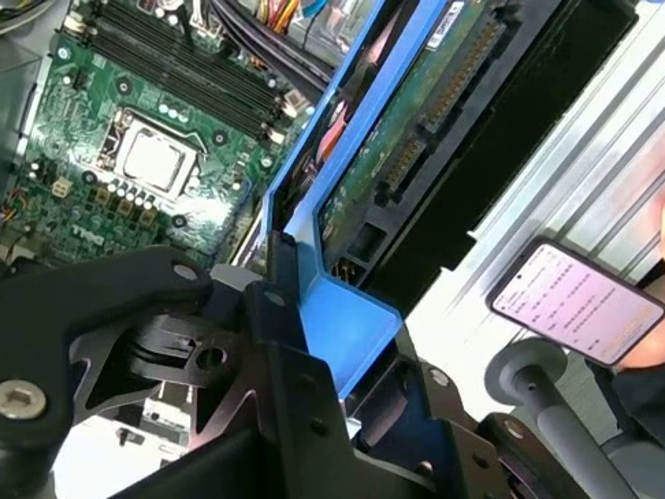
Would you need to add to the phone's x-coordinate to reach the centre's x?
no
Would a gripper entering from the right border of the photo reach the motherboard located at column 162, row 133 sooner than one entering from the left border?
no
